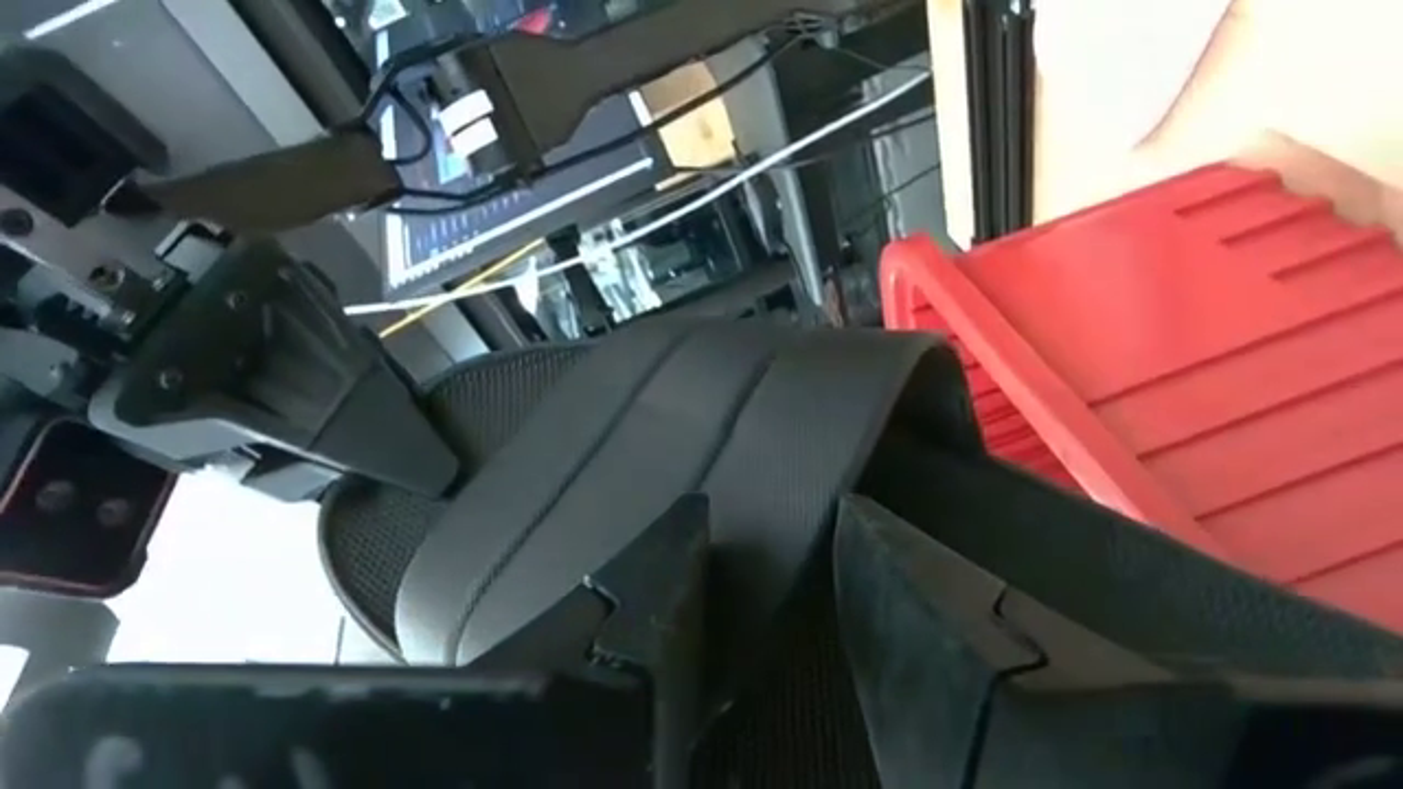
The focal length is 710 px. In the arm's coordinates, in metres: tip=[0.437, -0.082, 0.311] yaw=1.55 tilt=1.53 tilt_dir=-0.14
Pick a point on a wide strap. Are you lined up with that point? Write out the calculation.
Wide strap: at (724, 441)
Spot straight below the gripper: (773, 525)
Gap right in the image ≈ -0.011 m
Gap up in the image ≈ -0.016 m (measured in the arm's xy plane; from this camera angle, the point appears above the landing spot)
Image right, in the arm's axes = (cos(yaw), sin(yaw)) = (cos(1.55), sin(1.55)) = (0.021, 1.000)
Image up, in the arm's axes = (-sin(yaw), cos(yaw)) = (-1.000, 0.021)
Move = gap right × image right + gap up × image up = -0.011 × (0.021, 1.000) + (-0.016) × (-1.000, 0.021) = (0.016, -0.011) m
Goal = tip + move = (0.437, -0.082) + (0.016, -0.011) = (0.453, -0.093) m
Distance to move = √(0.016² + (-0.011)²) = 0.019 m
Lined up (within 0.02 m)? 0.019 < 0.02, so yes
